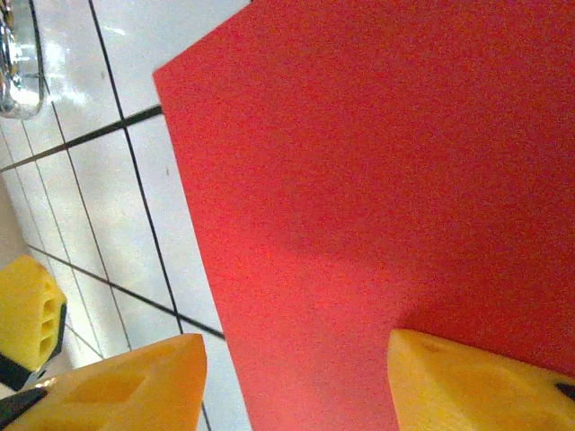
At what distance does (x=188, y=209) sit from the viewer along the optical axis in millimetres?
146

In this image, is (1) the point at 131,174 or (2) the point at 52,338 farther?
(2) the point at 52,338

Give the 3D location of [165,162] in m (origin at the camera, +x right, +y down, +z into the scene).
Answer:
(-0.051, -0.024, 0.148)

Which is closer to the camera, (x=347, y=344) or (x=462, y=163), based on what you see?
(x=462, y=163)

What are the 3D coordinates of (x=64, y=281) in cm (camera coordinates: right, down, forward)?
(-23.5, 6.5, 37.0)

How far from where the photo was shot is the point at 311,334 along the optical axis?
0.115m

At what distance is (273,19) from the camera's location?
0.088m

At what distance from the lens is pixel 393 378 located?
0.291 feet

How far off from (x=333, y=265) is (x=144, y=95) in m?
0.105

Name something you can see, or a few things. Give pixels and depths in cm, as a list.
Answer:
- sheet [377,162]: 8.0 cm

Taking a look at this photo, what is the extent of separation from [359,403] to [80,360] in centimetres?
47.1

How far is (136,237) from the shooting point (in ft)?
0.642

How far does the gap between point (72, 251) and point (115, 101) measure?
0.198m

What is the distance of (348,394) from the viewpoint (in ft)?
0.366

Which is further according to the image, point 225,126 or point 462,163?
point 225,126

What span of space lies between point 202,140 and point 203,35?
1.31 inches

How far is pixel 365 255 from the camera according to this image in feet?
0.297

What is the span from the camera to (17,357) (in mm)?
197
